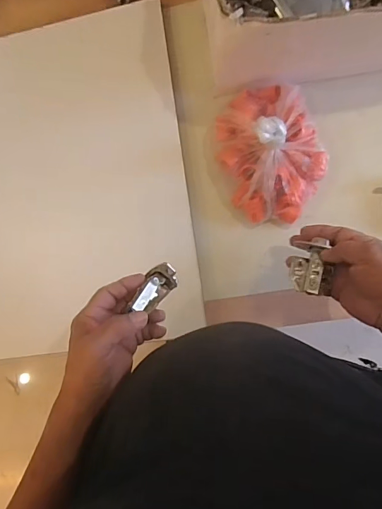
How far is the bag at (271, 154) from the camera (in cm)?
54.6
